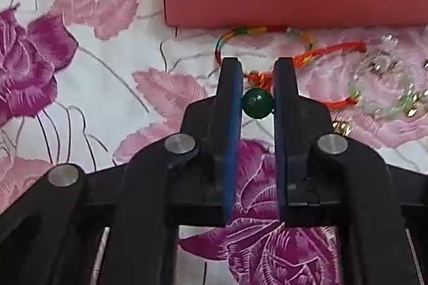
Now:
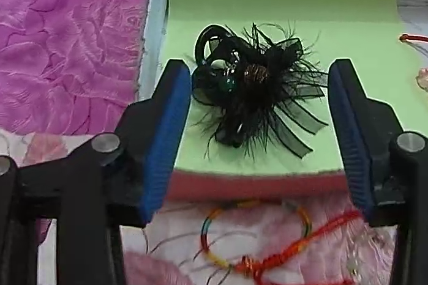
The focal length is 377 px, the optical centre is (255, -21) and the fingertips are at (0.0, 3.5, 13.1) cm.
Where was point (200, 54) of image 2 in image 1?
out of view
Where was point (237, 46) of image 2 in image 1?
out of view
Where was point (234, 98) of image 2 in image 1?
out of view
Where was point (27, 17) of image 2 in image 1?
out of view
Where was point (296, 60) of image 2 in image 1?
out of view
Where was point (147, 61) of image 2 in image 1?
out of view
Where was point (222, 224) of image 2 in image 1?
[234, 45]
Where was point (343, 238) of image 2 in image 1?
[344, 66]
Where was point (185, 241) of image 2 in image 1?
[201, 60]
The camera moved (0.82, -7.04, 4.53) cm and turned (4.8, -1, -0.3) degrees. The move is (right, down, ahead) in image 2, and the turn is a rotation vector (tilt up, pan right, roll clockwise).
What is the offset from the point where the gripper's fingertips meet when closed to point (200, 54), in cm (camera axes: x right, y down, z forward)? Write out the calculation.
In image 1: out of view, so can't triangulate
Estimated depth ~ 20.9 cm
Right of the camera ~ -3.1 cm
Down from the camera ~ 4.3 cm
From the fingertips = (right, down, depth) - fingertips = (-3.1, 4.3, 20.9) - (0.0, 3.5, 13.1) = (-3.1, 0.8, 7.8) cm
Would the fingertips close on that exact spot? no
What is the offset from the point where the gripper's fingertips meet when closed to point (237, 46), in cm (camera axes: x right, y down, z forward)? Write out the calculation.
In image 1: out of view, so can't triangulate
Estimated depth ~ 21.4 cm
Right of the camera = (x - centre x) * depth / focal length = (237 - 255) * 21.4 / 377 = -1.0 cm
Down from the camera = (y - centre y) * depth / focal length = (46 - (-21)) * 21.4 / 377 = 3.8 cm
From the fingertips = (right, down, depth) - fingertips = (-1.0, 3.8, 21.4) - (0.0, 3.5, 13.1) = (-1.0, 0.3, 8.3) cm
Would the fingertips close on that exact spot? no
